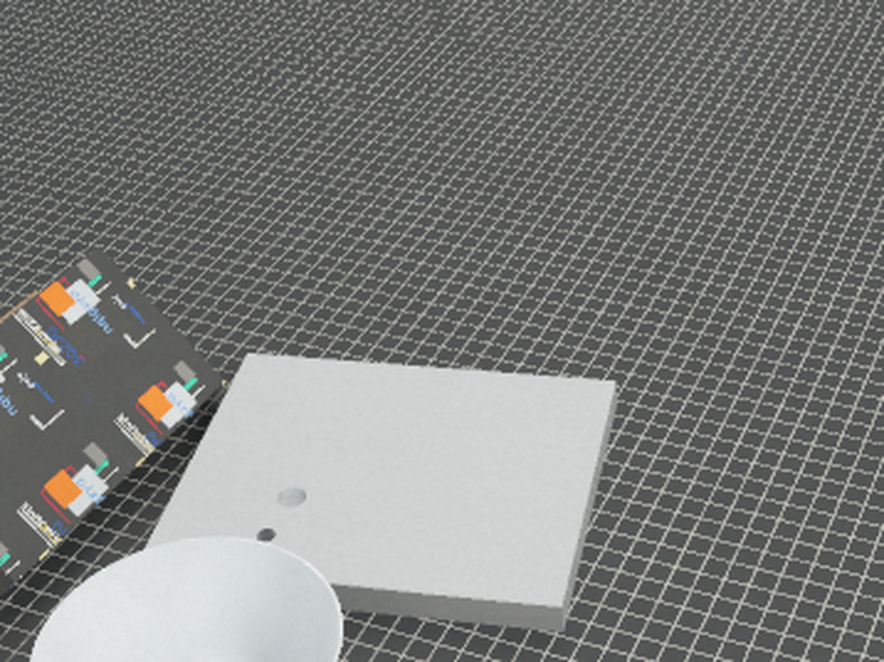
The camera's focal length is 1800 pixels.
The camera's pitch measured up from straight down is 54°.
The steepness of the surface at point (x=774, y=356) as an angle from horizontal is 0°.
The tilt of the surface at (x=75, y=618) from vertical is 23°.
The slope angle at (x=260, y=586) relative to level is 64°.
